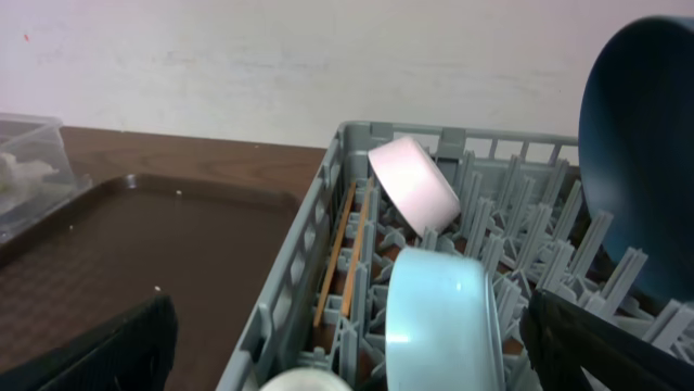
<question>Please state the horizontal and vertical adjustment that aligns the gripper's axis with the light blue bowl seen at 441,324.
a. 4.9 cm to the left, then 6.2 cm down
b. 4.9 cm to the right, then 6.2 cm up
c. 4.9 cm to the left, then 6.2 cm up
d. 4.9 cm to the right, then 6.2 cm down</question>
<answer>d. 4.9 cm to the right, then 6.2 cm down</answer>
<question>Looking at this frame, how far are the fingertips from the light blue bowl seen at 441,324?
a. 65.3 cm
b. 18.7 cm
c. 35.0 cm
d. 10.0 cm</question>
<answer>d. 10.0 cm</answer>
